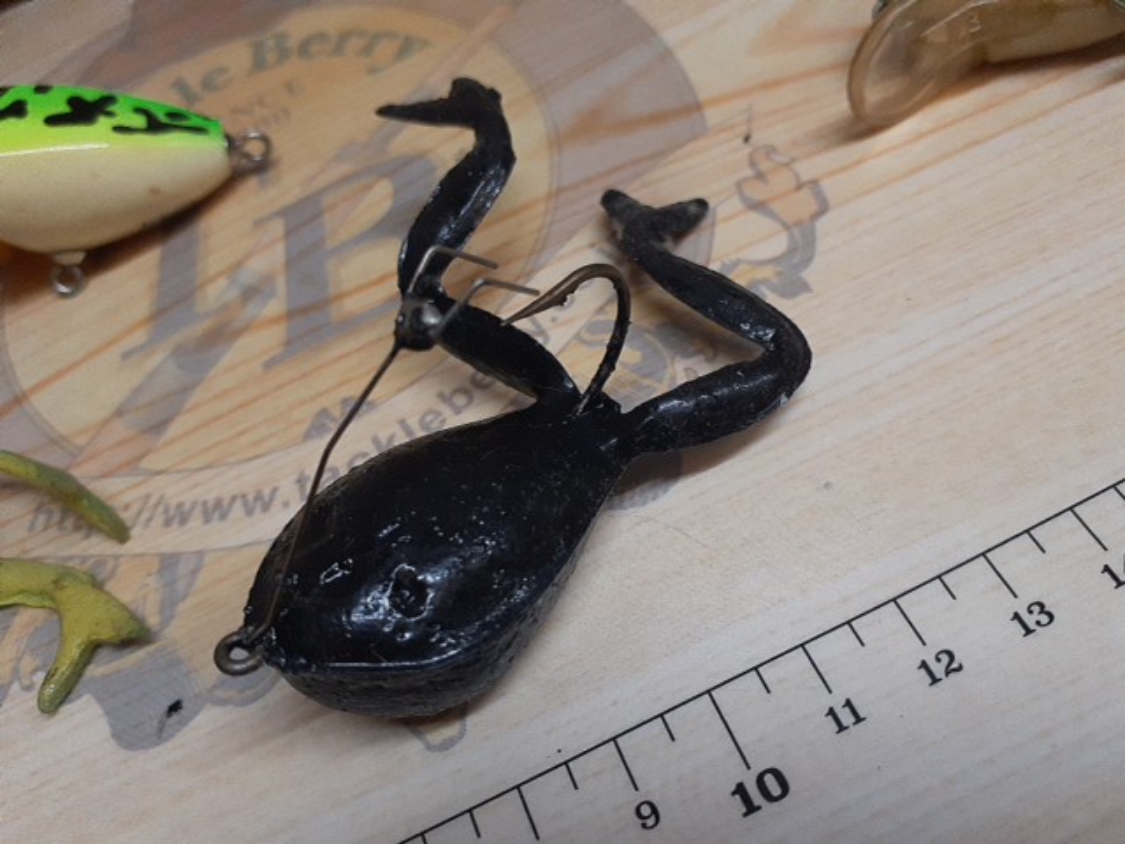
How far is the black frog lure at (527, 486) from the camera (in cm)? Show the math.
Edge pixels: (500, 92), (314, 700)
Real size: about 6.9 cm
Size in pixels = sqrt((500 - 314)^2 + (700 - 92)^2) = 636 px
Focal length: about 880 px
Depth = focal length * real size / size in pixels = 880 * 6.9 / 636 = 9.5 cm
